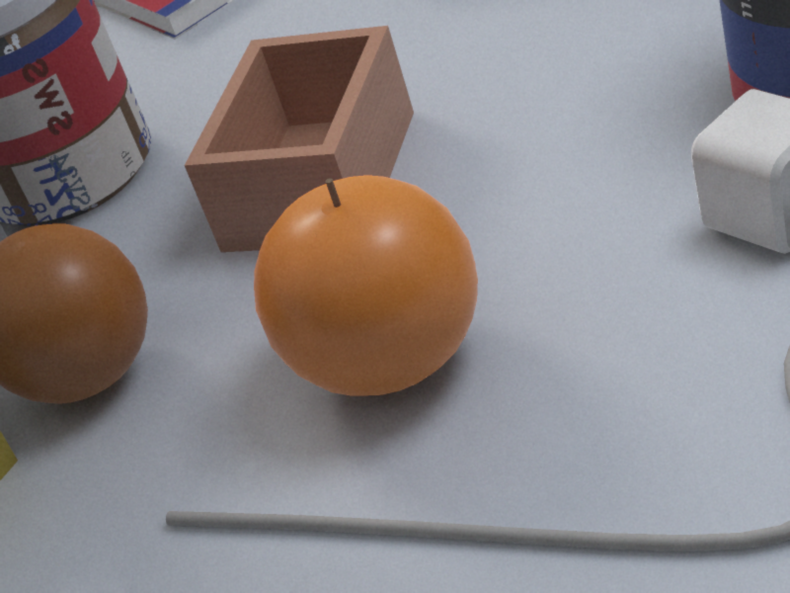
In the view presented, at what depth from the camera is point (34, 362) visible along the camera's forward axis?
538 millimetres

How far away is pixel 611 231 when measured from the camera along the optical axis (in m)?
0.57

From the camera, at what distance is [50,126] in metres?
0.64

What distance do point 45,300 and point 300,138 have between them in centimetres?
17.7

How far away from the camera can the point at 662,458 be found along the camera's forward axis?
0.48 meters

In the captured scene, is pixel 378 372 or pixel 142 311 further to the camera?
pixel 142 311

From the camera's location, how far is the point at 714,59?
2.109 ft

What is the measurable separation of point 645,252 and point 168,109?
27.4cm

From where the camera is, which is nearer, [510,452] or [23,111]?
[510,452]

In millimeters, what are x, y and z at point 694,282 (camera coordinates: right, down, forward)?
(106, -5, 540)

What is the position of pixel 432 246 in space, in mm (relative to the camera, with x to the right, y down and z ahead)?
(12, -16, 499)

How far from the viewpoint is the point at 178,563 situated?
50.0 cm

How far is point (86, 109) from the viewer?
2.136 feet

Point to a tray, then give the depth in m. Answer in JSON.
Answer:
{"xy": [295, 113], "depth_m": 0.678}

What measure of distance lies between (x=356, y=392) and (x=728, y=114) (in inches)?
6.48

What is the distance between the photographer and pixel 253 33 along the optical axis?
76.7cm

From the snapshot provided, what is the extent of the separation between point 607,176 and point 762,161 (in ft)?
0.31

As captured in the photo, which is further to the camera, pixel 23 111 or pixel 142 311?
pixel 23 111
